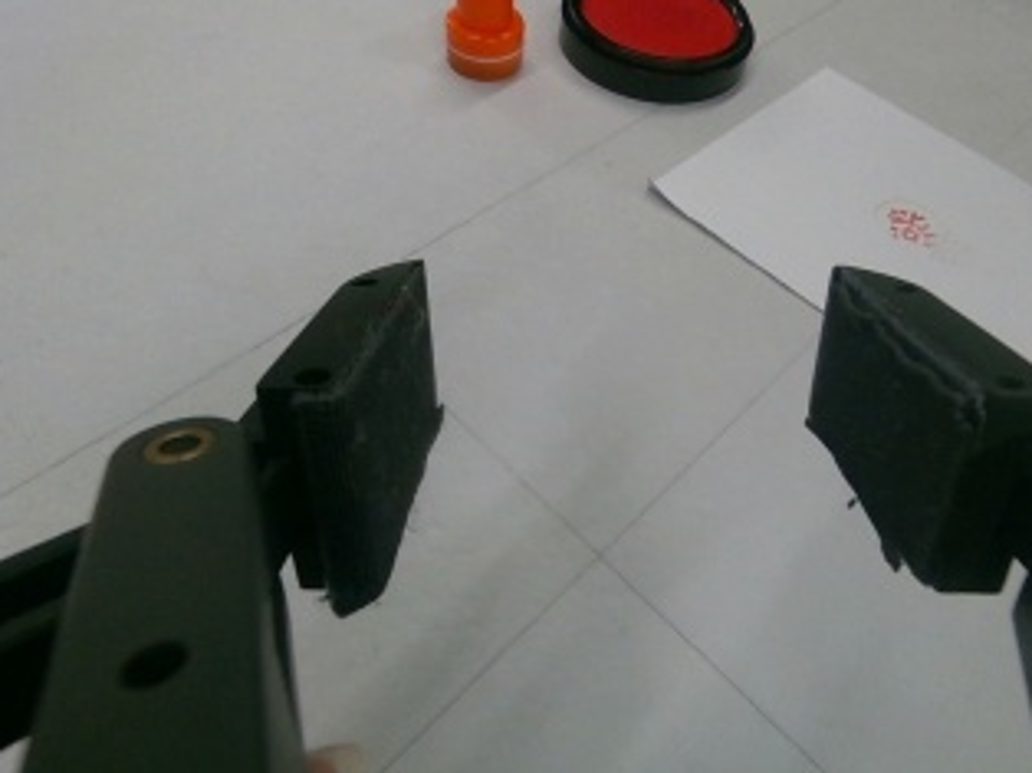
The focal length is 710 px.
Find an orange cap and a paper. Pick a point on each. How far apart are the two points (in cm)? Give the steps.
Orange cap: pixel (504, 31), depth ≈ 22.7 cm
Paper: pixel (833, 185), depth ≈ 22.4 cm
Offset across the image ≈ 11.6 cm
Depth offset = 22.7 - 22.4 = 0.3 cm
Straight-line distance = √(offset across the image² + depth offset²) = √(11.6² + 0.3²) = 11.6 cm
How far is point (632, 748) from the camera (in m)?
0.13
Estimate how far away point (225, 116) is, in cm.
20.7
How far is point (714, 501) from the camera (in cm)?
15.6
